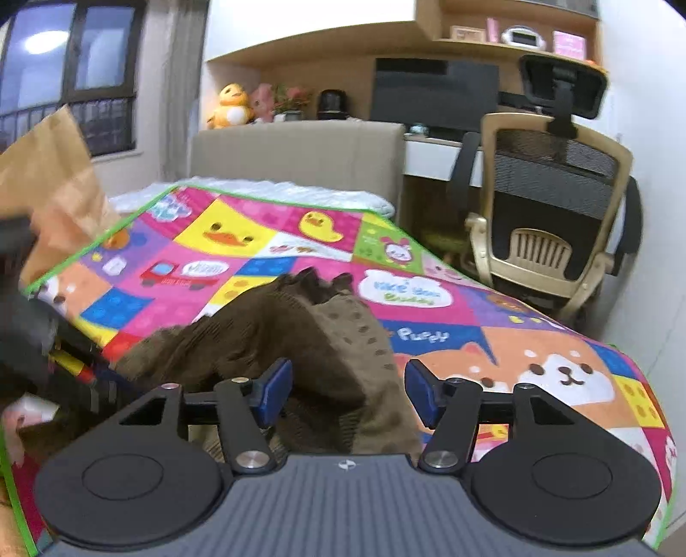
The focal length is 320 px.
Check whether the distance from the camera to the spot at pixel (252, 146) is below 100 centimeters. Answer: No
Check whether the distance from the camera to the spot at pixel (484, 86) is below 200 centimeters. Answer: Yes
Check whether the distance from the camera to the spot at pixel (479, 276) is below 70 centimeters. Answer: No
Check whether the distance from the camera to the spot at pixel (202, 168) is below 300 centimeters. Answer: Yes
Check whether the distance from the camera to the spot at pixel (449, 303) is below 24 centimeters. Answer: No
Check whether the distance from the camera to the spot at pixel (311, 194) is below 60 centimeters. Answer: No
